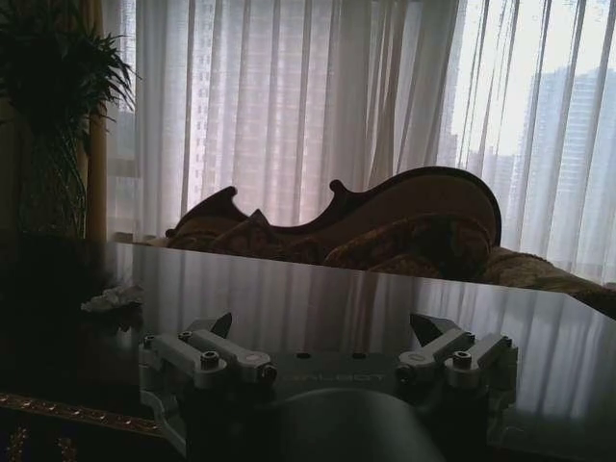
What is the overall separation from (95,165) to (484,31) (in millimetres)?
2654

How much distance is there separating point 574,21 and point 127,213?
3.101 meters

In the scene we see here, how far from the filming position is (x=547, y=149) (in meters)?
2.260

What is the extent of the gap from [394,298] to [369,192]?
137.4 cm

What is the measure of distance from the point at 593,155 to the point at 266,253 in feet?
6.815

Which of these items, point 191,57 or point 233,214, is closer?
point 233,214

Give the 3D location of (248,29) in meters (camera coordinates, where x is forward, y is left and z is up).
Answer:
(2.408, 0.359, 1.319)

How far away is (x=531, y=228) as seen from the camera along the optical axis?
231.1 cm

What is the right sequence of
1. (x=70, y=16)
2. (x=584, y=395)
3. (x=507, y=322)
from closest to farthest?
(x=584, y=395) < (x=507, y=322) < (x=70, y=16)

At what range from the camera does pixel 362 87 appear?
2.359 m

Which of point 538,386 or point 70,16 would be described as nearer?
point 538,386

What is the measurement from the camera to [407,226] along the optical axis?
1606 mm

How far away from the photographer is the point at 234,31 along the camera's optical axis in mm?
2421

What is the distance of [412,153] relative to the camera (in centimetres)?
239.0

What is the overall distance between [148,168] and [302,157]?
43.21 inches

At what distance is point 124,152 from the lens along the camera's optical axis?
2670 mm

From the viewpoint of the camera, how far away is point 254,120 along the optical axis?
2.477 metres

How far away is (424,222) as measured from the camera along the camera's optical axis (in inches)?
62.34

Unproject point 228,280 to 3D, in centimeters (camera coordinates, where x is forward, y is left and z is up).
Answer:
(55.0, 11.1, -6.9)

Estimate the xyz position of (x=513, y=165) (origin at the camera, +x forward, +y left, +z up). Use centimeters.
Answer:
(231.3, -129.5, 42.5)

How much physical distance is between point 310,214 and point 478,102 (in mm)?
1251

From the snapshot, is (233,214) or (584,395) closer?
(584,395)

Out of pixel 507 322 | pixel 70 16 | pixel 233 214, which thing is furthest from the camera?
pixel 70 16
